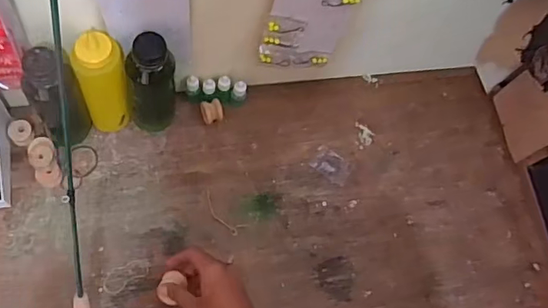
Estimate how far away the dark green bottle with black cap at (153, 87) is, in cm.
67.3
